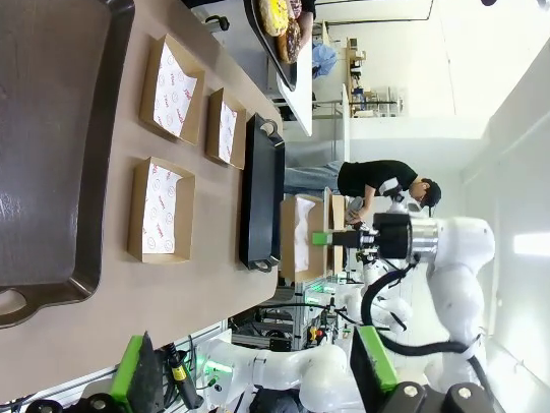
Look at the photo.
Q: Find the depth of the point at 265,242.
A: 1.036 m
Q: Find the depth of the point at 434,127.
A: 3.992 m
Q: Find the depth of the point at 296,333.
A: 2.424 m
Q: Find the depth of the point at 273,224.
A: 1.100 m
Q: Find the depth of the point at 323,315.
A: 2.725 m
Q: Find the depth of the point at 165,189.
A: 0.559 m
